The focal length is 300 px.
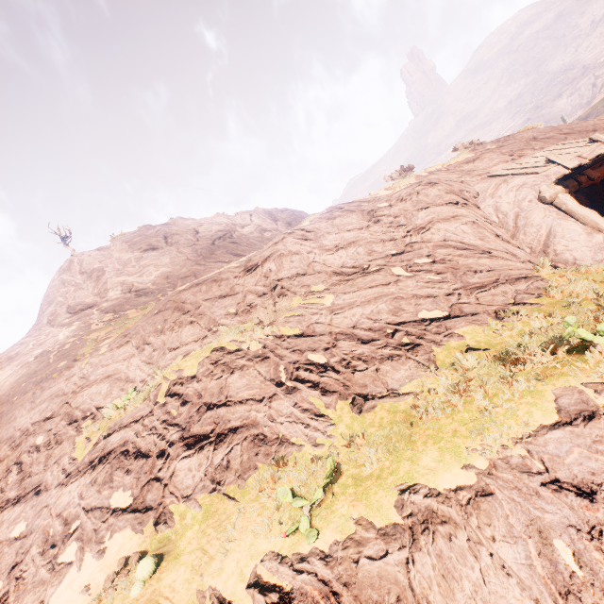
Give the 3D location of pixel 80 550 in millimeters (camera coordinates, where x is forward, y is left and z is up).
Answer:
(4773, 3498, -3931)

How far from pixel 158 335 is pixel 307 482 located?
885 cm

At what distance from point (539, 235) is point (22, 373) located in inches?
945

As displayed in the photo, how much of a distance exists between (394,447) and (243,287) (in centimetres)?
826

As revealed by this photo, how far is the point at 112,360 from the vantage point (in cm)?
1091

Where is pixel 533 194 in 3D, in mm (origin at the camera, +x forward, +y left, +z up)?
(9070, -6959, 3217)

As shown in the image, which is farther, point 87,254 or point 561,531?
point 87,254

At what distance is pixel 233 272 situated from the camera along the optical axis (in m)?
11.9

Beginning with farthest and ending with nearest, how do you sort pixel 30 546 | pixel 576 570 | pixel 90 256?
pixel 90 256, pixel 30 546, pixel 576 570

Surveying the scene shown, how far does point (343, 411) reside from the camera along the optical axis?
5.09 meters

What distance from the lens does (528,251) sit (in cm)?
870

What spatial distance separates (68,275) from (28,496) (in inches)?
1104

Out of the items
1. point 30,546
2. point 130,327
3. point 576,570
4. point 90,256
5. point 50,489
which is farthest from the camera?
point 90,256

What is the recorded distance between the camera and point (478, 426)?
3.46 metres

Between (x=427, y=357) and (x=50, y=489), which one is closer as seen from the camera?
(x=427, y=357)

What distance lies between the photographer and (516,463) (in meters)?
3.00

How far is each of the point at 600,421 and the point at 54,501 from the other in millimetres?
9026

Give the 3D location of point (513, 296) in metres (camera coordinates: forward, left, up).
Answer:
(6.02, -4.23, 0.10)

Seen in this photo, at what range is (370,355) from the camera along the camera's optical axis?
5.95 metres

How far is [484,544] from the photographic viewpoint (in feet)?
8.64

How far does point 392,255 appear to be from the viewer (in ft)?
30.2

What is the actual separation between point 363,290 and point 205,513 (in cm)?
580
